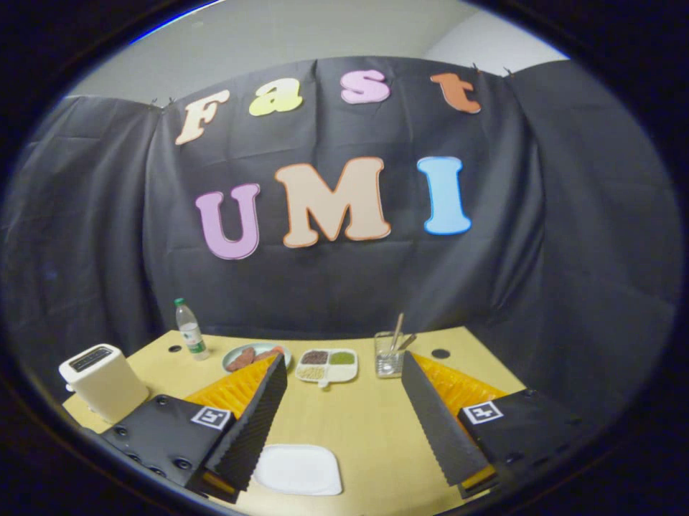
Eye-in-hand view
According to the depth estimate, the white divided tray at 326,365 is 55.6 cm from the camera.
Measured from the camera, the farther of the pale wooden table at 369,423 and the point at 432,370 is the pale wooden table at 369,423.
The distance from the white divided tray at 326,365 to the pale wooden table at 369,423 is 22.7 cm.
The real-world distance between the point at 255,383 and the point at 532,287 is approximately 88.4 cm.
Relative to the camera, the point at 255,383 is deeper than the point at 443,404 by 2.4 cm.
